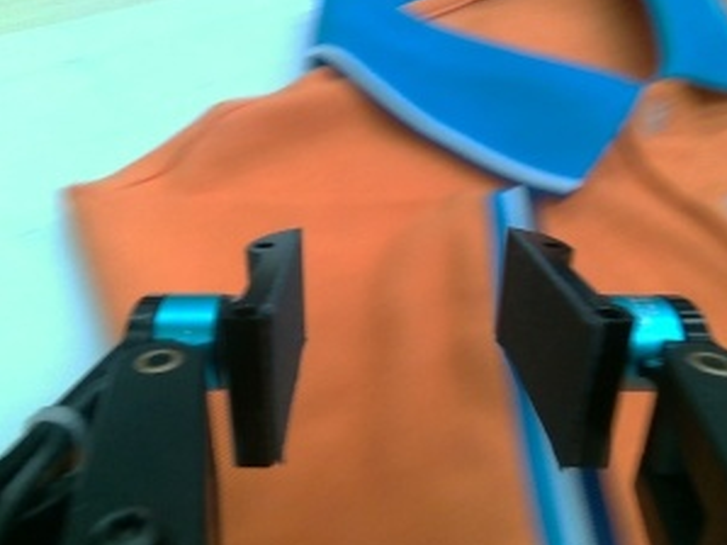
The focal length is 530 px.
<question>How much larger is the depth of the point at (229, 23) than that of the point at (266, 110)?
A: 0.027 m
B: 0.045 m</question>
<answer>B: 0.045 m</answer>
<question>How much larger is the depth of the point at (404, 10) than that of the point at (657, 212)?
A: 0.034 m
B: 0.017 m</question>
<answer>A: 0.034 m</answer>
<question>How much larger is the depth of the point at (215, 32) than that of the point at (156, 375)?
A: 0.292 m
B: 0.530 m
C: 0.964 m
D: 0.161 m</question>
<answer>D: 0.161 m</answer>
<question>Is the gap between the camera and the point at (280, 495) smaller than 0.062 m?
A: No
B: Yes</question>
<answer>A: No</answer>
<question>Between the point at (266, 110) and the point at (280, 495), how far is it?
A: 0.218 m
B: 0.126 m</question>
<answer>B: 0.126 m</answer>
